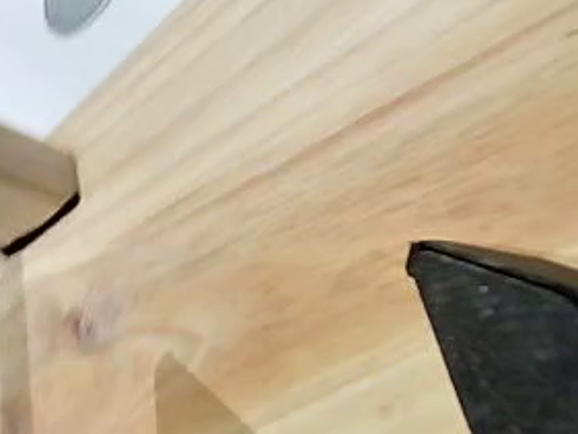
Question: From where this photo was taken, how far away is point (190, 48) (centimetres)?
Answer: 19.5 centimetres

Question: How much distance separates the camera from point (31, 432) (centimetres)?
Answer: 19.8 centimetres

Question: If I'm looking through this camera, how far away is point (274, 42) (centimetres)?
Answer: 16.7 centimetres

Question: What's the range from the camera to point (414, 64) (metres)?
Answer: 0.136 metres

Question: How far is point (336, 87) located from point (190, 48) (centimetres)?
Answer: 6.6 centimetres

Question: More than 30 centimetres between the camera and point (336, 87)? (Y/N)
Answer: N

